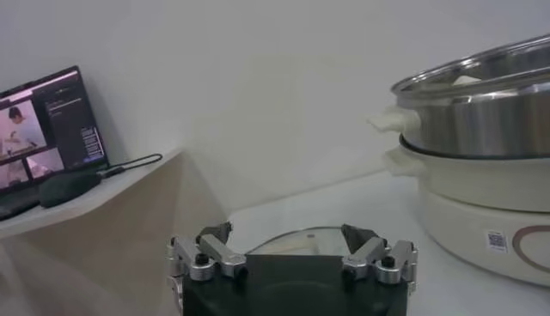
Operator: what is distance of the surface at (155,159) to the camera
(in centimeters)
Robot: 54.6
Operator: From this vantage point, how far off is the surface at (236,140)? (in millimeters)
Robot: 694
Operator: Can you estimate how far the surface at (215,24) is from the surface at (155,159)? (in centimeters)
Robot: 33.2
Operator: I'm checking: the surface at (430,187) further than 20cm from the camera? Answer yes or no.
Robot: yes
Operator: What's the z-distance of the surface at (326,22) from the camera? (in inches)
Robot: 24.0
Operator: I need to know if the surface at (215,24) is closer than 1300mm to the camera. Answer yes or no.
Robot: yes
